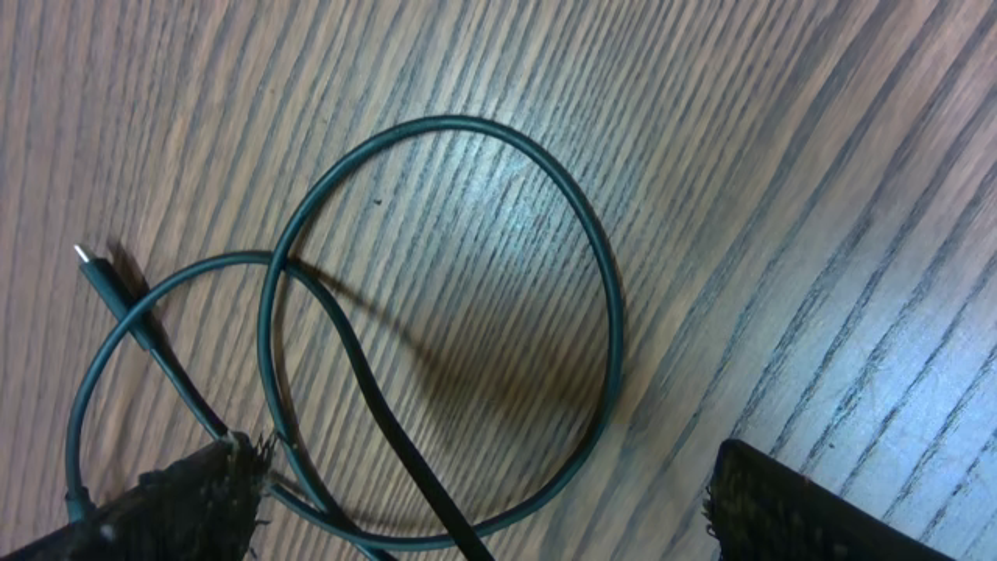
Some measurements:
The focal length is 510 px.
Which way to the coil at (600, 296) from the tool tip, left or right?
Right.
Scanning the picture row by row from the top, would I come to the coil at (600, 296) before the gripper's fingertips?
Yes.
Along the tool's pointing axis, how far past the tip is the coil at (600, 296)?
Something like 52mm.
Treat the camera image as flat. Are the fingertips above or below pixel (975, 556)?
In the camera image, the fingertips are above pixel (975, 556).
